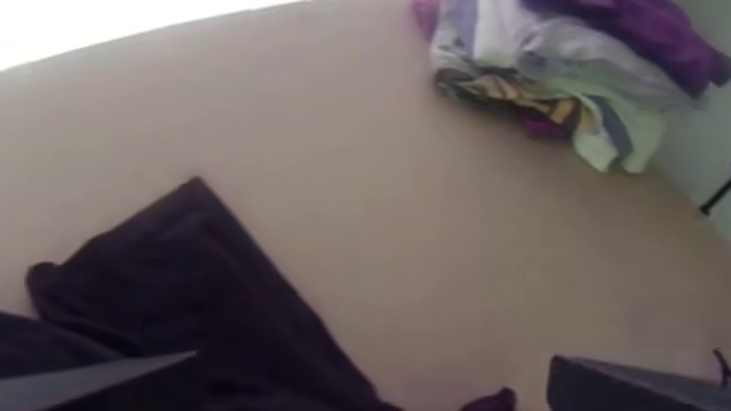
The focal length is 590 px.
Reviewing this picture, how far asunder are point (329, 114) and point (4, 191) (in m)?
0.31

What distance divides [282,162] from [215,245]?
11.7 centimetres

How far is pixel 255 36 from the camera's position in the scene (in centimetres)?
62.4

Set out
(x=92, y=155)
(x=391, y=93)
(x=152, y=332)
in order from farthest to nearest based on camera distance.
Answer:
1. (x=391, y=93)
2. (x=92, y=155)
3. (x=152, y=332)

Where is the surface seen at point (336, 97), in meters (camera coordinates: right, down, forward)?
(-0.030, -0.111, 0.602)

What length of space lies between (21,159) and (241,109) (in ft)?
0.69

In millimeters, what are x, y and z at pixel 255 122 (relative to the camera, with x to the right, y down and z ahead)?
(-102, -77, 543)

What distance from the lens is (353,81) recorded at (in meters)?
0.63

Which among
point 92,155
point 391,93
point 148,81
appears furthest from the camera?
point 391,93

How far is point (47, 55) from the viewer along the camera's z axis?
0.52 metres

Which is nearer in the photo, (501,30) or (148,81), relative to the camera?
(148,81)

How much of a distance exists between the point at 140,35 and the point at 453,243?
383 millimetres

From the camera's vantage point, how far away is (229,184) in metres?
0.49

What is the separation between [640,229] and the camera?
62.9 centimetres

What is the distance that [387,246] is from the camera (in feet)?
1.64

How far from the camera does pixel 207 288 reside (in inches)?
16.20

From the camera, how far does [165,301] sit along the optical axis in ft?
1.30

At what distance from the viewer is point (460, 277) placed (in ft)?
1.65

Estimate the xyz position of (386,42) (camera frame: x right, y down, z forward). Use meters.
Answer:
(0.024, -0.197, 0.696)

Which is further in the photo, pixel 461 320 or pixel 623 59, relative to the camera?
pixel 623 59

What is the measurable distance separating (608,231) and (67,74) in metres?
0.58
